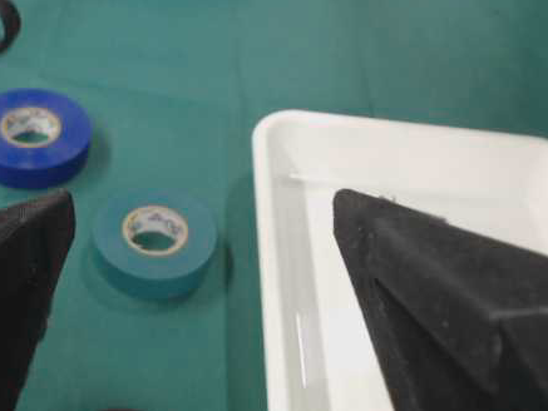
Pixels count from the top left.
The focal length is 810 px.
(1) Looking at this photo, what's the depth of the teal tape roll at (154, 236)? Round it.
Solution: 47 centimetres.
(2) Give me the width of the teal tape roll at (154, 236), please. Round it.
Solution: 7 centimetres.
